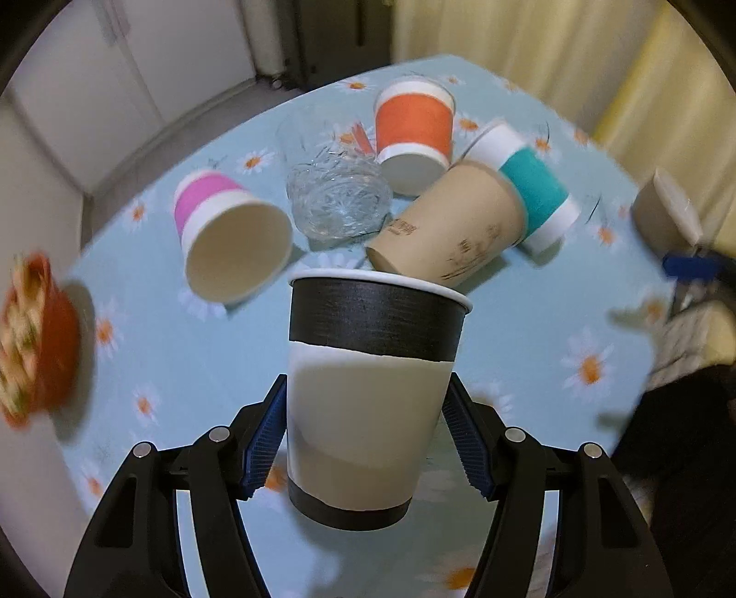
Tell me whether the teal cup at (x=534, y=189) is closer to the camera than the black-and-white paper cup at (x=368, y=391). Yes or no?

No

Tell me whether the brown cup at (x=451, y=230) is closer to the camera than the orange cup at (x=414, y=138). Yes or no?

Yes

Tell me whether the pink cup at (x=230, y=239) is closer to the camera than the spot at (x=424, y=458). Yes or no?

No

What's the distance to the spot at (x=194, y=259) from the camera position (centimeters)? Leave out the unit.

13.4

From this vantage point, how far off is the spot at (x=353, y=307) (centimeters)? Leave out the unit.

8.1

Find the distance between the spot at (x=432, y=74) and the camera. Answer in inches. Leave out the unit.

12.0

